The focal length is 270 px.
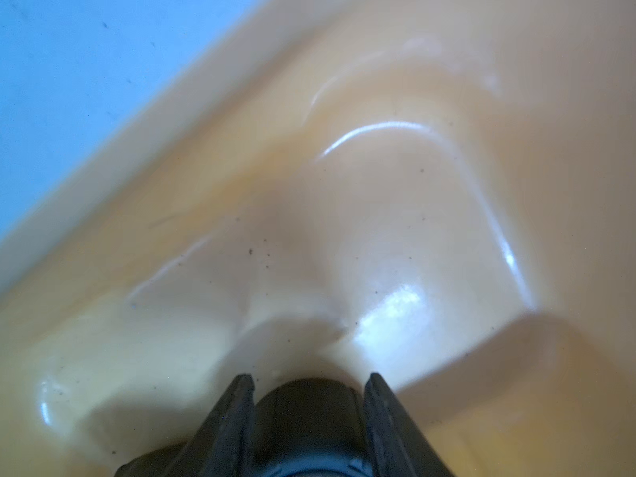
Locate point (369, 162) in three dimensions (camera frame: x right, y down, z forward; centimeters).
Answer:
(1.8, -2.5, 9.3)

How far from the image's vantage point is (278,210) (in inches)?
3.84

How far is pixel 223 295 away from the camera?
0.354 feet

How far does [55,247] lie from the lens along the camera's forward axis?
4.14 inches

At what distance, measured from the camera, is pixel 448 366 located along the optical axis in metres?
0.118

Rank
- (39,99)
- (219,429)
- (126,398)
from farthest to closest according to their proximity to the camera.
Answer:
(126,398) → (39,99) → (219,429)

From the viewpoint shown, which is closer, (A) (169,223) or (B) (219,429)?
(B) (219,429)

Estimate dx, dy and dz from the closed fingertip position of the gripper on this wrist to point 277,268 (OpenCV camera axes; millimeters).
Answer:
(-13, -38, 9)

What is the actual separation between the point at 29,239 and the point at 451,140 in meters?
0.166

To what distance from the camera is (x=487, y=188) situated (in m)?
0.096

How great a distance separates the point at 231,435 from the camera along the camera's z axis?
7.0cm

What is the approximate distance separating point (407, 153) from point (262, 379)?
0.347 feet

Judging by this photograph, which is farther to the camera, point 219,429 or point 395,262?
point 395,262

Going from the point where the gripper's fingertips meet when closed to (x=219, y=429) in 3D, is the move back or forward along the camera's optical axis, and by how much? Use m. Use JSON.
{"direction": "back", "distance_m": 0.029}

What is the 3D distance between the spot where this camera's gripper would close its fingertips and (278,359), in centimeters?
2.6

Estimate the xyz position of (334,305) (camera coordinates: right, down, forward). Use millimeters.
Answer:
(7, 25, 110)

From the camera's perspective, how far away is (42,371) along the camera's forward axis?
0.381ft

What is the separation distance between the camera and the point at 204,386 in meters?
0.121

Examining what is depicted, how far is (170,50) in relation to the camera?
0.086 meters

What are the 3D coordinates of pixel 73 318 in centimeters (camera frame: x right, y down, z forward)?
(-10.4, 3.2, 11.0)

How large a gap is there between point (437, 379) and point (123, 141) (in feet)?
0.508

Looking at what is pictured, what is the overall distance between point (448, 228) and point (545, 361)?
7.1 centimetres

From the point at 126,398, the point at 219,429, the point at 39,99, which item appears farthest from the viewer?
the point at 126,398

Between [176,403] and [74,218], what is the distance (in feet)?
0.288

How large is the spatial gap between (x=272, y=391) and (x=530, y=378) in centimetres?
11.1

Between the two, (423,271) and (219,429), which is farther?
(423,271)

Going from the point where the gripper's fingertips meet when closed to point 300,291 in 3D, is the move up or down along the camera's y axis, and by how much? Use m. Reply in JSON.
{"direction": "up", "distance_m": 0.030}
